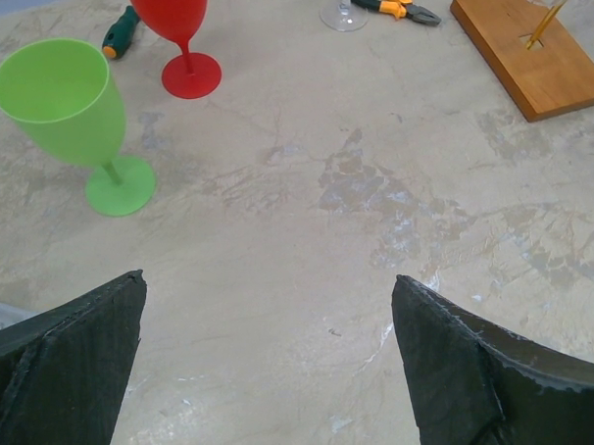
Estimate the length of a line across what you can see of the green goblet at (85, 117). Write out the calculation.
Actual size ≈ 18.0 cm
Edges: (21, 48), (153, 191)
Apparent size = √((153 − 21)² + (191 − 48)²) = 195 px
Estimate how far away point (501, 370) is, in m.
0.074
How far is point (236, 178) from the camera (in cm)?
46.9
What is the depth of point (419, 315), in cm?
11.8
